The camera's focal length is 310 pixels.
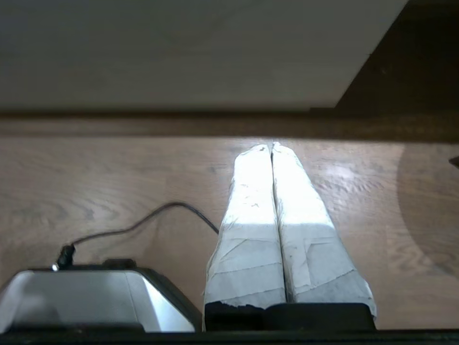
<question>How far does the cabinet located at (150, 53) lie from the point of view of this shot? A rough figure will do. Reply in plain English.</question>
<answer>From the lens, the cabinet located at (150, 53) is about 56 centimeters away.</answer>
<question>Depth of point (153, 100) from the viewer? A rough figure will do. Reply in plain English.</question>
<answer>Point (153, 100) sits 79 centimeters from the camera.</answer>
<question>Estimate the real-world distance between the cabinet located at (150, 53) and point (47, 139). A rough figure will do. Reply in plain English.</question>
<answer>Going straight from the cabinet located at (150, 53) to point (47, 139) covers 54 centimeters.</answer>
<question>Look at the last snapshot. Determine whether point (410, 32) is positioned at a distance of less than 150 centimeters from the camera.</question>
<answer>yes</answer>
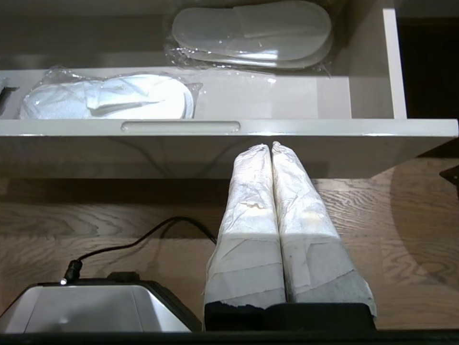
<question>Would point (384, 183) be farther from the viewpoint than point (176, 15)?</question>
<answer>yes</answer>
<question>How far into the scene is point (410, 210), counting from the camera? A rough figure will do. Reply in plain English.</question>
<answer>The z-distance from the camera to point (410, 210) is 84 centimeters.</answer>
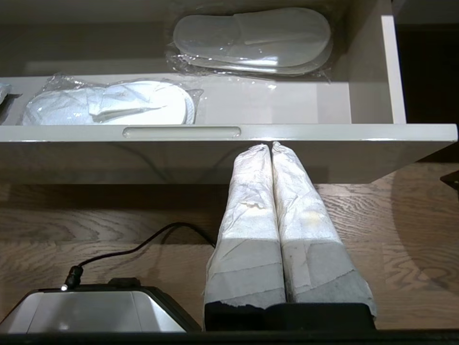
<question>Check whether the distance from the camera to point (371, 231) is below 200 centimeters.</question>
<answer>yes</answer>
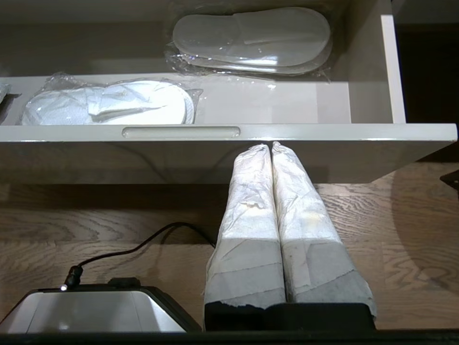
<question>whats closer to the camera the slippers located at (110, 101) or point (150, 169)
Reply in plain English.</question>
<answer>Between point (150, 169) and the slippers located at (110, 101), the nearer to the camera turns out to be point (150, 169).</answer>
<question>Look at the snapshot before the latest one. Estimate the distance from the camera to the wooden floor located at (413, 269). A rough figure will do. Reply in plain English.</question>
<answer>From the lens, the wooden floor located at (413, 269) is about 81 centimeters away.</answer>
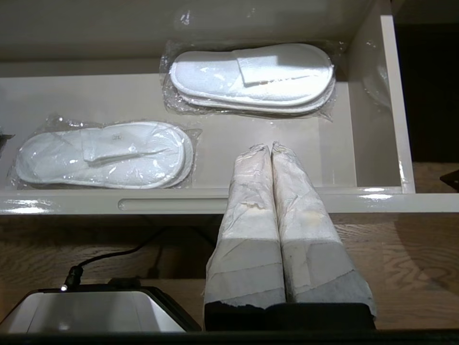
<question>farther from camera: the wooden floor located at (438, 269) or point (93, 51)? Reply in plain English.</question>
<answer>When the wooden floor located at (438, 269) and point (93, 51) are compared by camera distance, the farther is the wooden floor located at (438, 269).</answer>
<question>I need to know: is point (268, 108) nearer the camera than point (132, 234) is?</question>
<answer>yes</answer>
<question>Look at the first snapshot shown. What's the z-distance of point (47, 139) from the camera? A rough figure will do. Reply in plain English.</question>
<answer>The photo places point (47, 139) at a depth of 92 centimeters.</answer>
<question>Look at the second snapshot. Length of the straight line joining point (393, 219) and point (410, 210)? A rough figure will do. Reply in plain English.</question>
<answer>Taking depth into account, point (393, 219) and point (410, 210) are 6 centimeters apart.</answer>
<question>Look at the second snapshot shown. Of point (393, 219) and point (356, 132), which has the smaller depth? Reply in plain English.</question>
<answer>Point (393, 219) and point (356, 132) differ in depth, and the closer of them is point (356, 132).</answer>
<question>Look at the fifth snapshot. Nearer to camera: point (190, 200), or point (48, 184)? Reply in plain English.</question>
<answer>In the comparison between point (190, 200) and point (48, 184), the closer to the camera is point (190, 200).</answer>
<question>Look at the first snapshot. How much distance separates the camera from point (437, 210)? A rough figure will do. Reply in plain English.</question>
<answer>Point (437, 210) has a depth from the camera of 80 centimeters.</answer>
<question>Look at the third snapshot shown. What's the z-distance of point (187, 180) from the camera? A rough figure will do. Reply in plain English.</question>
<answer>The range from the camera to point (187, 180) is 48 centimeters.</answer>
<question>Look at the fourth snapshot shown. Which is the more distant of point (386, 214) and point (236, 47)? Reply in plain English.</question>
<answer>Measured from the camera, the farther of point (386, 214) and point (236, 47) is point (386, 214).</answer>
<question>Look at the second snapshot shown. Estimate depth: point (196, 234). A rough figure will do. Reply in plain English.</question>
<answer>Relative to the camera, point (196, 234) sits at a depth of 87 centimeters.</answer>
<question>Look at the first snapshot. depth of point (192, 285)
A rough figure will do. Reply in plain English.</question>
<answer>Point (192, 285) lies at roughly 81 centimeters from the camera.</answer>
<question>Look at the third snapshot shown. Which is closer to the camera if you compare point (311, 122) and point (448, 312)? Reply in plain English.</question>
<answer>Measured from the camera, the closer of point (311, 122) and point (448, 312) is point (311, 122).</answer>
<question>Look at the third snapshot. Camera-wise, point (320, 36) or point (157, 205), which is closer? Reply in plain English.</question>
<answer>Between point (320, 36) and point (157, 205), the one closer to the camera is point (320, 36).</answer>
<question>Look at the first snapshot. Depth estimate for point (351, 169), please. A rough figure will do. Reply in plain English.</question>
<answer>Measured from the camera, point (351, 169) is 84 centimeters away.</answer>
